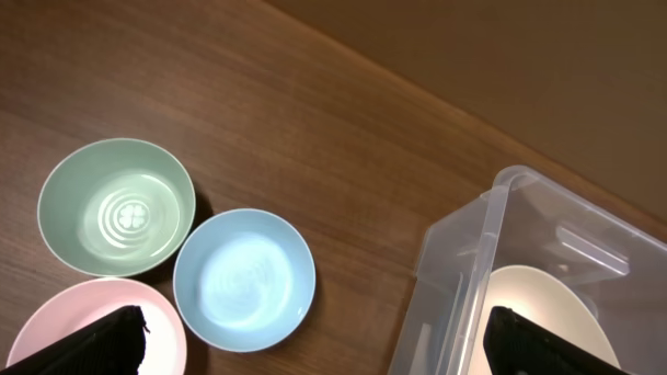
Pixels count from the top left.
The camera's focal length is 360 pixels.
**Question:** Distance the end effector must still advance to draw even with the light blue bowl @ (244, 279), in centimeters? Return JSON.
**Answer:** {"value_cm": 20.6}

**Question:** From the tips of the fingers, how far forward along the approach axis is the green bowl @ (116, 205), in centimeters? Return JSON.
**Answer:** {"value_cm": 22.9}

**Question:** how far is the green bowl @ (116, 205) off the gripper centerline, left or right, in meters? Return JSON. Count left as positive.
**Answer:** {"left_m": 0.192}

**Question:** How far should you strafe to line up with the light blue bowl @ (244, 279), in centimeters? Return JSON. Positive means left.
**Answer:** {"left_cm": 7.1}

